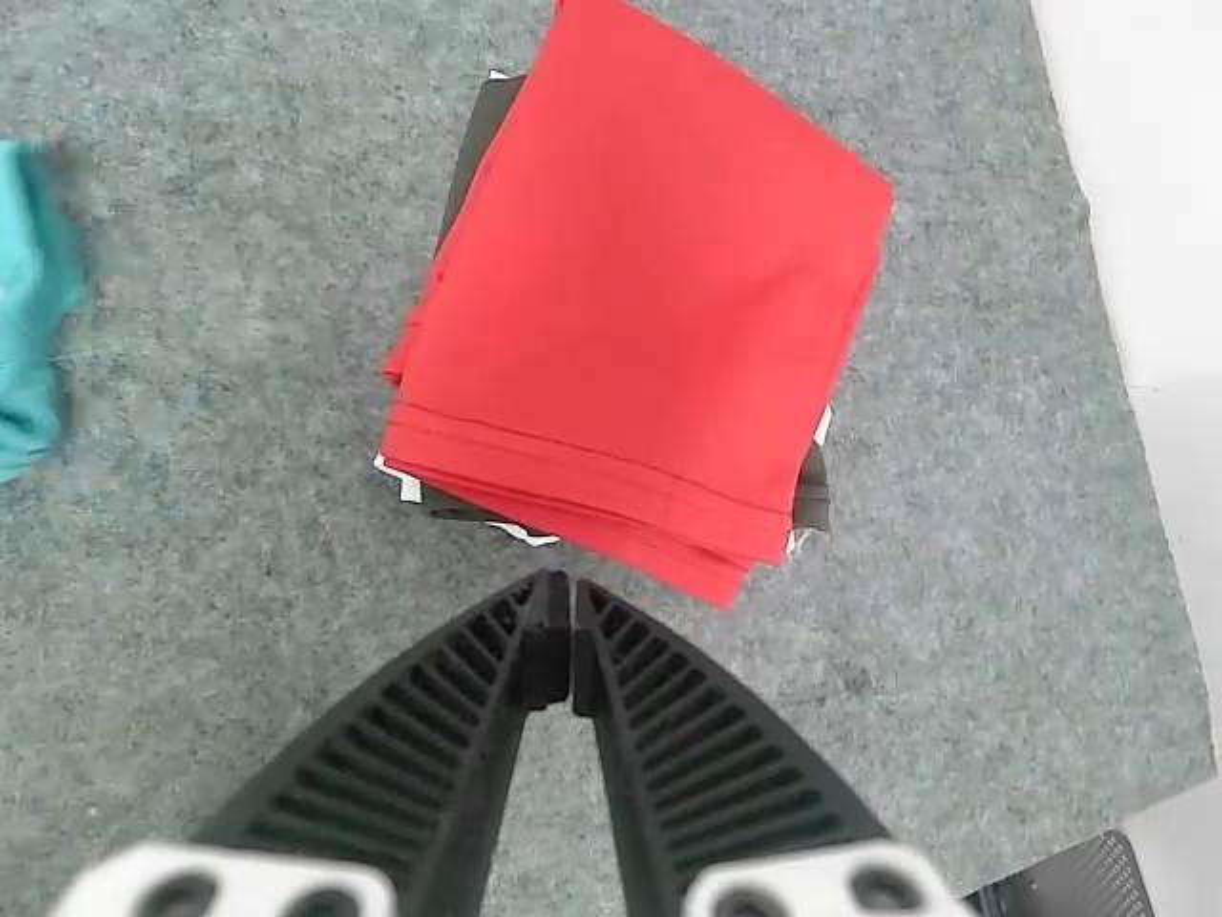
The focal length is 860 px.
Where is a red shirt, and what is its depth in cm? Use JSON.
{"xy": [640, 287], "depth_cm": 28.6}
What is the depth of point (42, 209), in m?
0.278
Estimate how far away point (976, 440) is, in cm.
40.6
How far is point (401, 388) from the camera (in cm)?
27.3
